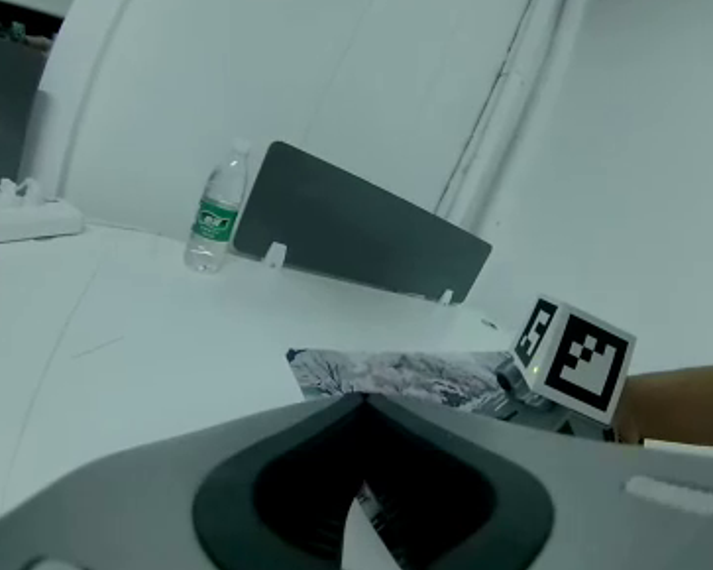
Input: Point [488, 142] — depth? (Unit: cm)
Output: Approximately 80.4 cm.
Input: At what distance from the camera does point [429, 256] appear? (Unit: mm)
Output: 838 mm.
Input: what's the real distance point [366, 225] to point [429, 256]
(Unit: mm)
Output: I get 248 mm.
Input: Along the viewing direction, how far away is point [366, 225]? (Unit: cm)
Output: Roughly 68.8 cm.
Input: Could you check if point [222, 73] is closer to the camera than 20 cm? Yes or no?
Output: no
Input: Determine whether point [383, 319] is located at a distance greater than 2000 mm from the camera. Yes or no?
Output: no
